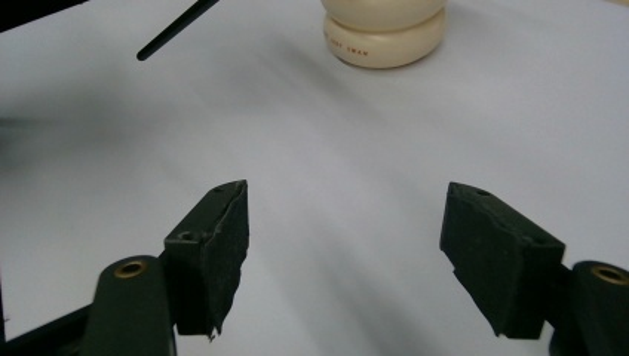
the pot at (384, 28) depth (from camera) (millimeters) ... 232
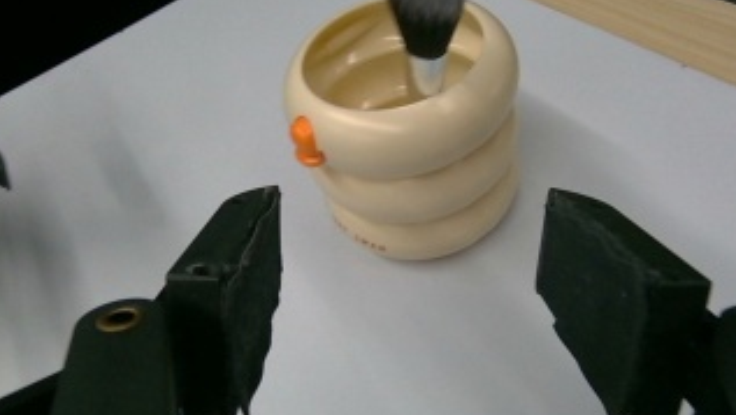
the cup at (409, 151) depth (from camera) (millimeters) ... 187
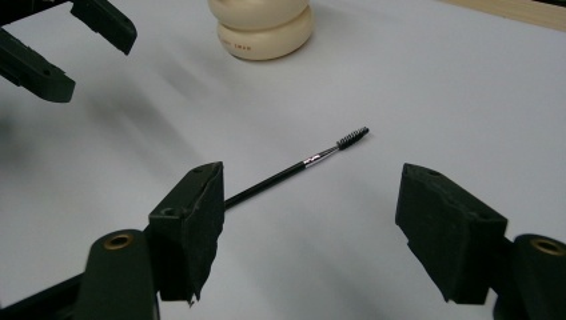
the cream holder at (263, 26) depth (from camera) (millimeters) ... 262
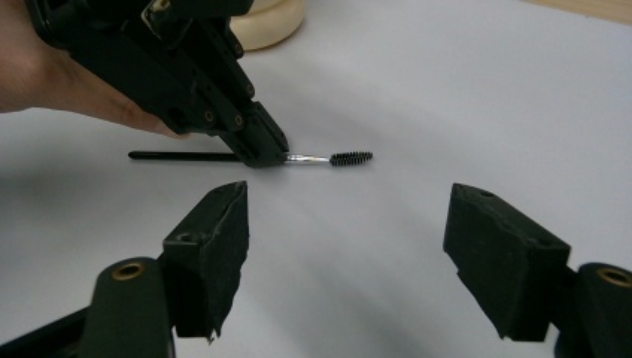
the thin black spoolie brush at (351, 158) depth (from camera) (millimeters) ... 203
